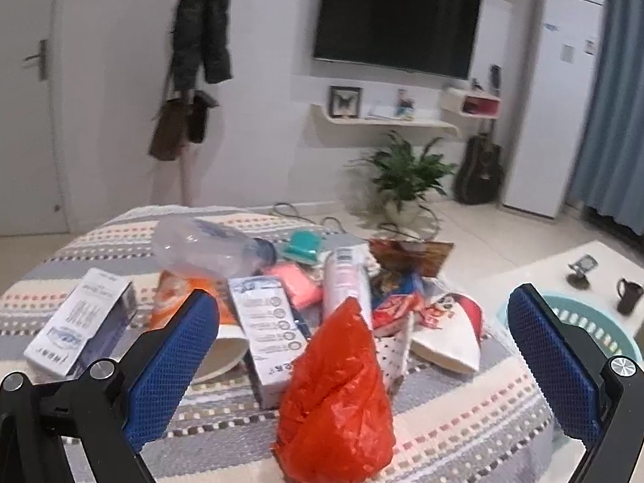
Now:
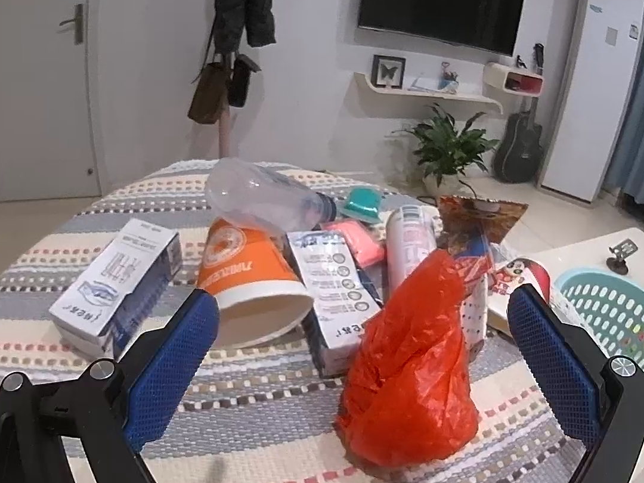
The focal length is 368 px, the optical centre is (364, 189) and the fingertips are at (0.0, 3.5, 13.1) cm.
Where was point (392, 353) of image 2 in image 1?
[313, 389]
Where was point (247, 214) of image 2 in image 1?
[190, 265]
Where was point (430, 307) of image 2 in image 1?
[341, 350]
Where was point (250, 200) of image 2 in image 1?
[191, 252]
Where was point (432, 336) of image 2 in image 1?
[344, 375]
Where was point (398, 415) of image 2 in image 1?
[318, 443]
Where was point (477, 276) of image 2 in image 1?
[405, 313]
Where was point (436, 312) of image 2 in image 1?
[346, 354]
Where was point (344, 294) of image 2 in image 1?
[280, 334]
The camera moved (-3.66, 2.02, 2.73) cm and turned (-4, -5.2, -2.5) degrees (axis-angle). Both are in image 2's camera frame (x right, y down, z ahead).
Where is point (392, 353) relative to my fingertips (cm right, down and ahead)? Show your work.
Same point in image 1: (313, 389)
Lens distortion: too large to triangulate
Estimated depth: about 20.3 cm
Right of the camera: about 1.7 cm
Down from the camera: about 9.7 cm
Offset = (right, down, depth) - fingertips = (1.7, 9.7, 20.3) - (0.0, 3.5, 13.1) = (1.7, 6.2, 7.2) cm
Between the fingers? no
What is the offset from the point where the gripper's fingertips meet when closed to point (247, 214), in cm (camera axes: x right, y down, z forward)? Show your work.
Same point in image 1: (190, 265)
Lens distortion: too large to triangulate
Estimated depth: about 28.5 cm
Right of the camera: about -9.4 cm
Down from the camera: about 2.0 cm
Offset = (right, down, depth) - fingertips = (-9.4, 2.0, 28.5) - (0.0, 3.5, 13.1) = (-9.4, -1.5, 15.4) cm
Between the fingers? no
